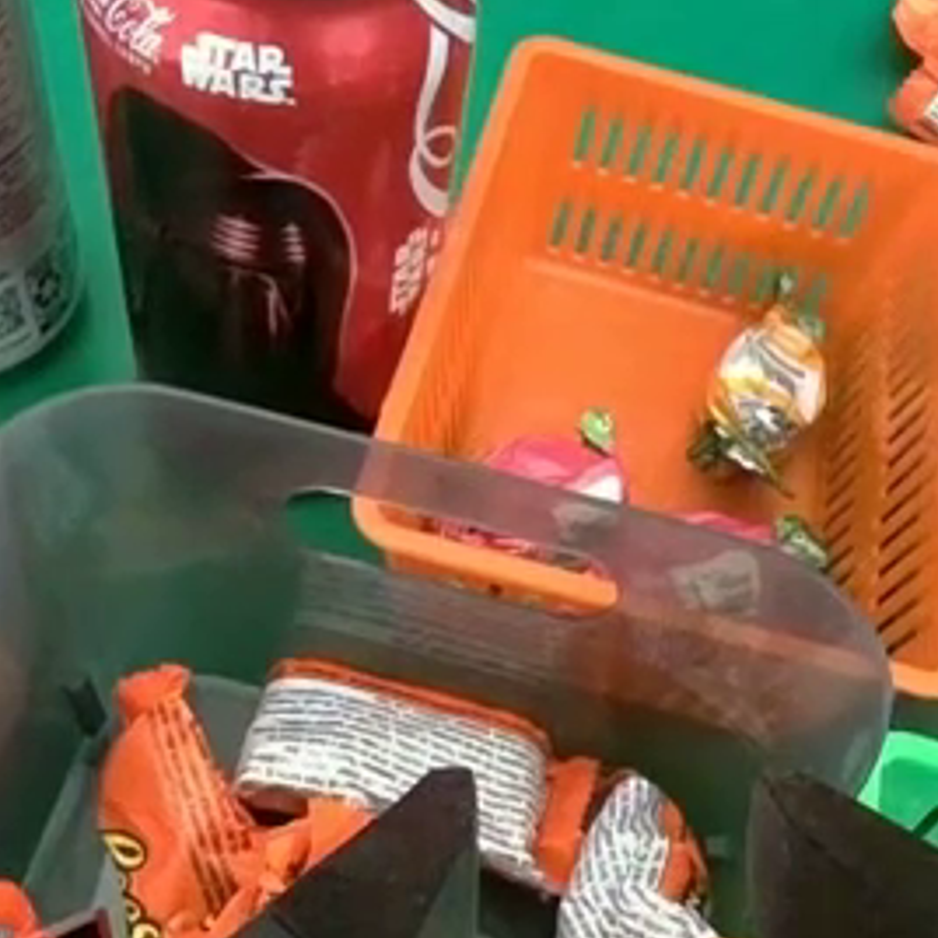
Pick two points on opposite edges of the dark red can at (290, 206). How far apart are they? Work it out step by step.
Actual size: about 5.9 cm
Endpoints: (113, 206), (446, 206)
Size in the image = 446 - 113 = 333 px
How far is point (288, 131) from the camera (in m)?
0.176
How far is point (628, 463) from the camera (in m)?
0.283
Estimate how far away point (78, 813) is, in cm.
21.9
